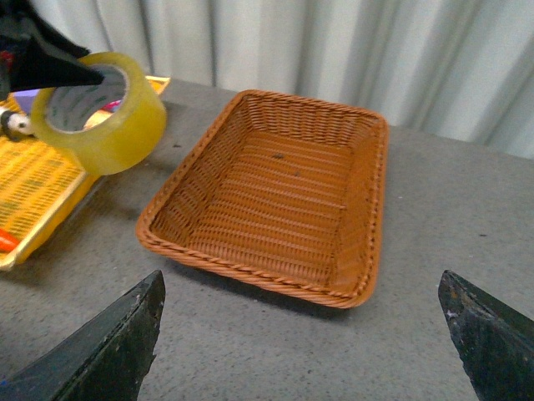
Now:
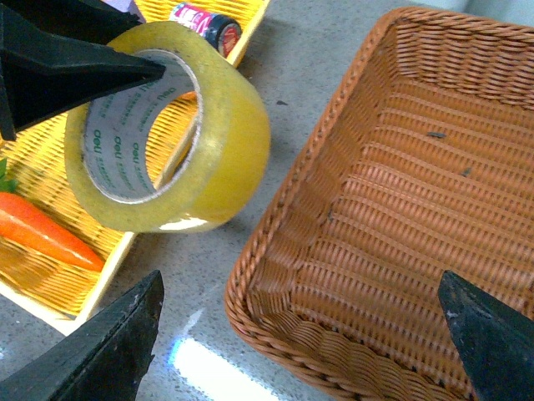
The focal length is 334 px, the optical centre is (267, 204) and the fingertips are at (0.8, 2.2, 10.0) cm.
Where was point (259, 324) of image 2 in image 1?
[161, 239]
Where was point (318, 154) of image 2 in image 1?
[200, 155]
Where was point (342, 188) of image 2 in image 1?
[220, 186]
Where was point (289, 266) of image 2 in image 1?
[184, 227]
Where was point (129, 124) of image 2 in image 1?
[73, 113]
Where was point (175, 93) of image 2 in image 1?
[105, 101]
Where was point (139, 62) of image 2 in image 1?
[90, 71]
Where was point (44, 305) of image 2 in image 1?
out of view
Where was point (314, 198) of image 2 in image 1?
[199, 185]
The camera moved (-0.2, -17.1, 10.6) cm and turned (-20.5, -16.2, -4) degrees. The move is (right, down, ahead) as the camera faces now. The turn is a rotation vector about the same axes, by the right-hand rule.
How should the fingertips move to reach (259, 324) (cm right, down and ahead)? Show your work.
Same point in image 1: (161, 239)
Lens distortion: small
With the camera's turn undone = (161, 239) rotated by (20.5, 16.2, 4) degrees = (260, 114)
Shift in y = 114 − 324 = -210 px
Pixels from centre = 114 − 204 = -90 px
Depth = (focal length × move down − pixels from centre × move ahead) ÷ shift = (334 × (-17.1) − (-90) × 10.6) ÷ (-210) = (-5711.4 − (-954)) ÷ (-210) = -4757.4 ÷ (-210) = 22.7 cm
Right of the camera = (x − centre x) × depth ÷ focal length = (259 − 267) × 22.7 ÷ 334 = -0.5 cm
Down from the camera = (y − centre y) × depth ÷ focal length = (324 − 204) × 22.7 ÷ 334 = 8.2 cm
From the fingertips = (right, down, depth) − fingertips = (-0.5, 8.2, 22.7) − (0.8, 2.2, 10.0) = (-1.3, 6.0, 12.7) cm
Between the fingers? no
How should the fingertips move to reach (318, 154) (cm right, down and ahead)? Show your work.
Same point in image 1: (200, 155)
Lens distortion: small
With the camera's turn undone = (200, 155) rotated by (20.5, 16.2, 4) degrees = (302, 19)
Shift in y = 19 − 154 = -135 px
Pixels from centre = 19 − 204 = -185 px
Depth = (focal length × move down − pixels from centre × move ahead) ÷ shift = (334 × (-17.1) − (-185) × 10.6) ÷ (-135) = (-5711.4 − (-1961)) ÷ (-135) = -3750.4 ÷ (-135) = 27.8 cm
Right of the camera = (x − centre x) × depth ÷ focal length = (318 − 267) × 27.8 ÷ 334 = 4.2 cm
Down from the camera = (y − centre y) × depth ÷ focal length = (154 − 204) × 27.8 ÷ 334 = -4.2 cm
From the fingertips = (right, down, depth) − fingertips = (4.2, -4.2, 27.8) − (0.8, 2.2, 10.0) = (3.4, -6.4, 17.8) cm
Between the fingers? no
